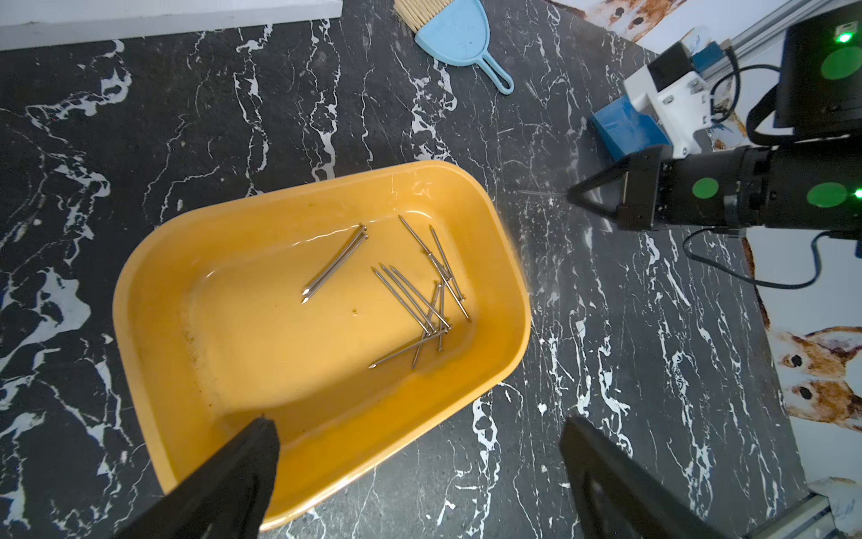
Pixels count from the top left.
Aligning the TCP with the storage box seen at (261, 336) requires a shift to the left.
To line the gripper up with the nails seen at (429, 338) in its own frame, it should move 0.7 centimetres right and 8.6 centimetres down.
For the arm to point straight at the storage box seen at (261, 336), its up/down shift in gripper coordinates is 5.6 centimetres down.
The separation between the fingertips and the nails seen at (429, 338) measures 16.8 centimetres.
